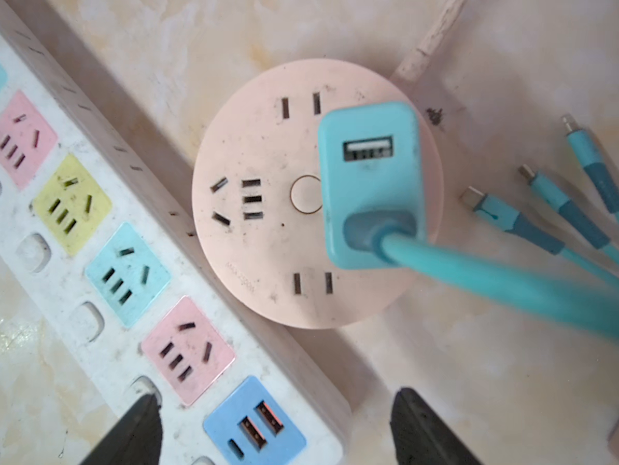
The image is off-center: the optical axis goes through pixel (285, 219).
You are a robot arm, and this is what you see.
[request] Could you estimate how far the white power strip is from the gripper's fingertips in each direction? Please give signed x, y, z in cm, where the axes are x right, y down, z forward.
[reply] (-10.0, -4.7, 7.1)
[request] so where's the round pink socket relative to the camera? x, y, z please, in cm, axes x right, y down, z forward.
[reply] (-0.4, 1.0, 14.2)
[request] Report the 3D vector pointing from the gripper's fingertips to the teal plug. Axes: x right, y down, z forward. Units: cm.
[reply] (2.6, -5.6, -0.5)
